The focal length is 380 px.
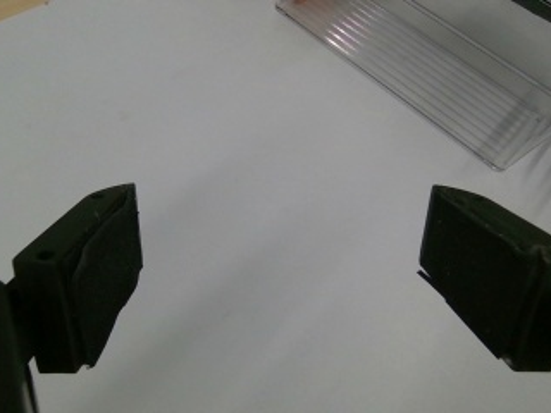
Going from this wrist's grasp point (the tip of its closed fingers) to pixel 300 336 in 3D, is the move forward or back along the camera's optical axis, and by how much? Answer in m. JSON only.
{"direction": "forward", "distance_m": 0.110}

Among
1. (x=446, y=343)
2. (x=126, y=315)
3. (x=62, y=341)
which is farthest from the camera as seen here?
(x=446, y=343)

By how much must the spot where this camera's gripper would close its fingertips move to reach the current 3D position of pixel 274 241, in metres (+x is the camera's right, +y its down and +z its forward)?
(-0.001, 0.027, 0.135)

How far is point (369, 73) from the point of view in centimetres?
33.2

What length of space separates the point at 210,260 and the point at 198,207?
3.8 centimetres

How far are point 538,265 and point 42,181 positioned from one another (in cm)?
26.0

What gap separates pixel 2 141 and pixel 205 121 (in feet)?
0.454

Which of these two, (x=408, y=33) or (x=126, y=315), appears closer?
(x=126, y=315)

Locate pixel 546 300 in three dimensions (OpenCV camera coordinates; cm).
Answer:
(5.0, 1.7, 7.1)

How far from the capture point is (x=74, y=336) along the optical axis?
6.9 centimetres

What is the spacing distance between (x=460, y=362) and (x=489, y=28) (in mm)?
342

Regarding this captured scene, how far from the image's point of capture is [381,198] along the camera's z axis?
273 mm

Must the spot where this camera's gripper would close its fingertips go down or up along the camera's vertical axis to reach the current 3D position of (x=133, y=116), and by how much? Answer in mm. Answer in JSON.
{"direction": "up", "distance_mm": 62}

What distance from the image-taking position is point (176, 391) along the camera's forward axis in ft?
0.633

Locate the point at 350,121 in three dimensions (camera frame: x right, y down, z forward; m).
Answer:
(0.060, -0.069, 0.303)

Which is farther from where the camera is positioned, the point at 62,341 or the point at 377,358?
the point at 377,358

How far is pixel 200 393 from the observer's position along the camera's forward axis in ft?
0.637

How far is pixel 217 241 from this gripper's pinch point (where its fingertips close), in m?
0.136

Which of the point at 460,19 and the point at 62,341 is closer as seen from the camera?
the point at 62,341

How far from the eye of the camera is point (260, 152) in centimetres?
27.4

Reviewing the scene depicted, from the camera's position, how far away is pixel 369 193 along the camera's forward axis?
273 mm

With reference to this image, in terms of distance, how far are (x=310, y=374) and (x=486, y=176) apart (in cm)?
20.8

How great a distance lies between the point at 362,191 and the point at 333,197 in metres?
0.023

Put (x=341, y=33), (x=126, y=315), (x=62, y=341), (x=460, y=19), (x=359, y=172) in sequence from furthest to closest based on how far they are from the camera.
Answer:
1. (x=460, y=19)
2. (x=341, y=33)
3. (x=359, y=172)
4. (x=126, y=315)
5. (x=62, y=341)

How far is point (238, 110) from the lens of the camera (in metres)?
0.289

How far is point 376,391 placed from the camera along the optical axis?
21.1 cm

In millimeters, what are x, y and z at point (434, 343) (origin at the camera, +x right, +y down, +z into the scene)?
(96, 83, 230)
